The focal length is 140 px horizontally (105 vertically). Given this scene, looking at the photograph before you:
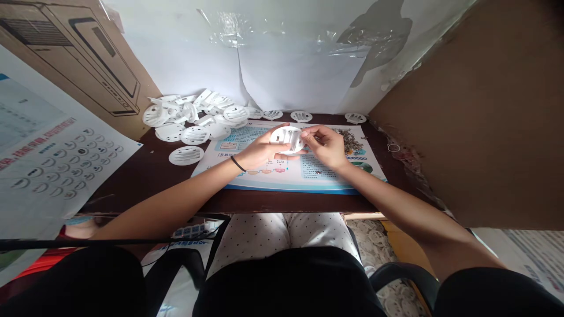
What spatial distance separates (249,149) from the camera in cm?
25.0

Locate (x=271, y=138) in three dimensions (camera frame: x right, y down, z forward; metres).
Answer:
(-0.018, -0.052, 0.268)

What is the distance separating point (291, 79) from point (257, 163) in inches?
12.87

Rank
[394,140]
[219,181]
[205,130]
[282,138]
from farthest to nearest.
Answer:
[394,140] → [205,130] → [282,138] → [219,181]

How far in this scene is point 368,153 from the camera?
1.211ft

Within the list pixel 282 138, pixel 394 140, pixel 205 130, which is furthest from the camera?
pixel 394 140

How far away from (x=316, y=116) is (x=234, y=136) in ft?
0.95

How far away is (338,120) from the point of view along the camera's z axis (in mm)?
466

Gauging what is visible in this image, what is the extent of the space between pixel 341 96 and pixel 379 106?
134 mm

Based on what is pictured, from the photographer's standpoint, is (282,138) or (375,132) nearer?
(282,138)

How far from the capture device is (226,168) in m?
0.23

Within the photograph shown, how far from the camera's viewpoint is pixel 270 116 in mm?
433

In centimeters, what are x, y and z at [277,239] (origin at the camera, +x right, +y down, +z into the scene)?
(-1.1, 29.7, 39.2)

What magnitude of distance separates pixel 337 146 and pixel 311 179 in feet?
0.36

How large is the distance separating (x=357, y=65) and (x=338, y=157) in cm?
31.4

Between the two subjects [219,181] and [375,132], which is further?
[375,132]

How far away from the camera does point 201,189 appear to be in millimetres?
221

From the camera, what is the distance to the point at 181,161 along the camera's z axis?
0.980ft

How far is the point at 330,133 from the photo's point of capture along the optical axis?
25.1 centimetres

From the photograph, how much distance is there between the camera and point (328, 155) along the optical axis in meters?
0.25

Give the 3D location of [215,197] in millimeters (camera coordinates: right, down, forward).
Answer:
(-145, 111, 312)

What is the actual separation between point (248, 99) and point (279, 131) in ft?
0.81
